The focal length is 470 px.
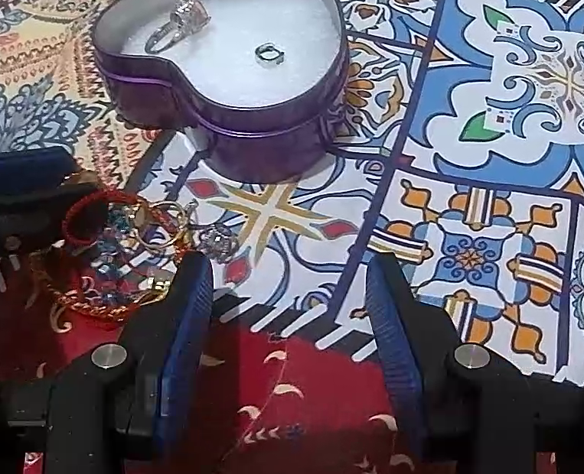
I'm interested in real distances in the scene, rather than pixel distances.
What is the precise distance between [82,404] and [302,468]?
5.5cm

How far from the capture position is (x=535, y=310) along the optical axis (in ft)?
0.409

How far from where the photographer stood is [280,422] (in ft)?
0.366

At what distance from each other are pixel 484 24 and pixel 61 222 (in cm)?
20.3

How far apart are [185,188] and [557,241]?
12.7cm

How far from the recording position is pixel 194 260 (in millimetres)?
120

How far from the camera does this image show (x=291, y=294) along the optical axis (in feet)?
0.456

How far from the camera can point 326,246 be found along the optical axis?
0.484ft

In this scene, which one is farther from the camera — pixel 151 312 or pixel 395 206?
pixel 395 206

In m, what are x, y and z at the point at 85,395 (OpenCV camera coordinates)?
(-0.034, 0.028, 0.072)

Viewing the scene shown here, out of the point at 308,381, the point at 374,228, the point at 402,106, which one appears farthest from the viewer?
the point at 402,106

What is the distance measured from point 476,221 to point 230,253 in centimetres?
7.9

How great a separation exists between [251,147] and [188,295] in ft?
0.204

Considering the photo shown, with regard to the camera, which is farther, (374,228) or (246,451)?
(374,228)

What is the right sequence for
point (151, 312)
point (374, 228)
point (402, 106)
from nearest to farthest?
point (151, 312) → point (374, 228) → point (402, 106)

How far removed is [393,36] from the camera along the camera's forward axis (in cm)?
19.9

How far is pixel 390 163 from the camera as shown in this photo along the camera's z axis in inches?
6.51

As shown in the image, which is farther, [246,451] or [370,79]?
[370,79]

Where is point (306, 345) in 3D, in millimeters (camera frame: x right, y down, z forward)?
(4, 30, 126)

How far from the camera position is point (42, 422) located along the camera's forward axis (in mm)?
69

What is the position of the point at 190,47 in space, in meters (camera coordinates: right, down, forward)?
(-0.039, -0.070, 0.165)

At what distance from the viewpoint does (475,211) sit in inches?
5.78

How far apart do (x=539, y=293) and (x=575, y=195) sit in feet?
0.146
